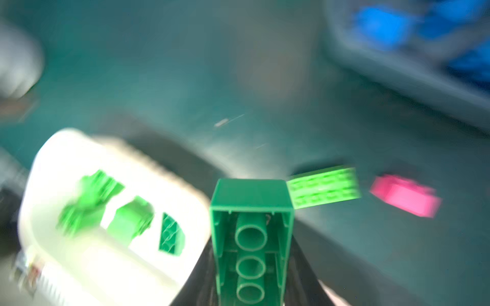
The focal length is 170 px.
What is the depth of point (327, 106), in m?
0.199
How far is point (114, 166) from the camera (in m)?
0.190
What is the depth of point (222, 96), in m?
0.228
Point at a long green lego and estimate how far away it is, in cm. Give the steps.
Position in the image: (324, 186)
Edges: (320, 170), (326, 203)
Size in pixels = sqrt((326 - 320)^2 + (203 - 170)^2) = 34 px
Physical size: about 3.5 cm
Distance from the camera = focal length * physical size / size in pixels = 170 * 3.5 / 34 = 17.5 cm
